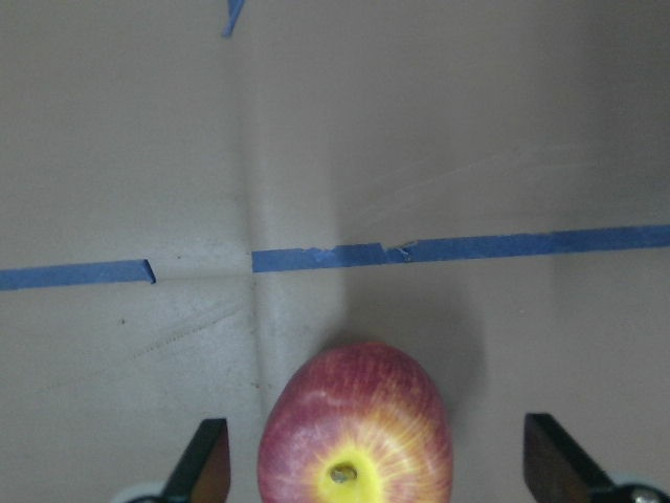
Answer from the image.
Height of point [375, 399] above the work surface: 5.1 cm
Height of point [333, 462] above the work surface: 6.0 cm
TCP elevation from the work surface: 6.7 cm
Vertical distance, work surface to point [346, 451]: 5.9 cm
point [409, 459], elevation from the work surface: 5.9 cm
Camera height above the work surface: 21.8 cm
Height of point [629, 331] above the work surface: 0.0 cm
